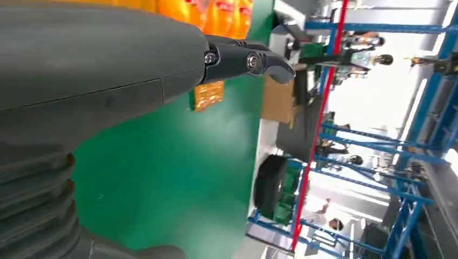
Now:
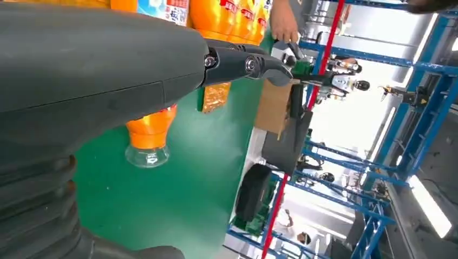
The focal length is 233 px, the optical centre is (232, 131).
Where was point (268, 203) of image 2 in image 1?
[293, 191]
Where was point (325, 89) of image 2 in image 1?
[345, 69]
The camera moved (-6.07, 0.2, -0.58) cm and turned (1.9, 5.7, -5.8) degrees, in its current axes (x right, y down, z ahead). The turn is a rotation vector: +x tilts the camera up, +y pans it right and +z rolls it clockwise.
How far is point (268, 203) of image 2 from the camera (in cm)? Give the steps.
Same point in image 1: (293, 191)
Lens distortion: small
With the camera's turn undone = (293, 191) rotated by (-1.9, -5.7, 5.8) degrees = (263, 203)
Disparity in x = 263 - 268 = -5 px, too small to triangulate
Depth ≈ 309.2 cm
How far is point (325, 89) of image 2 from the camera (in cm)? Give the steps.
Same point in image 1: (345, 69)
Lens distortion: small
With the camera's turn undone = (345, 69) rotated by (-1.9, -5.7, 5.8) degrees = (322, 90)
Disparity in x = 322 - 325 = -3 px, too small to triangulate
Depth ≈ 403.0 cm
